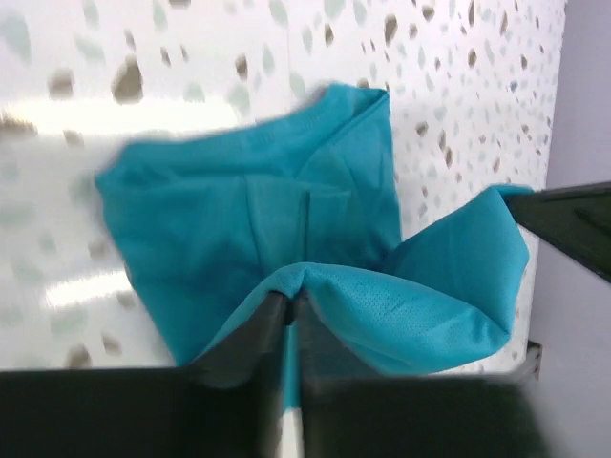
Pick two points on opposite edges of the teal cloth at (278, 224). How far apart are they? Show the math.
True size ≈ 23.1 cm
Edges: (104, 217), (520, 236)
Size in the image = sqrt((520 - 104)^2 + (236 - 217)^2) = 416 px
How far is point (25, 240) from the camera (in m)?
0.188
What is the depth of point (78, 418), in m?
0.031
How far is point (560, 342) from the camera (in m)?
0.681
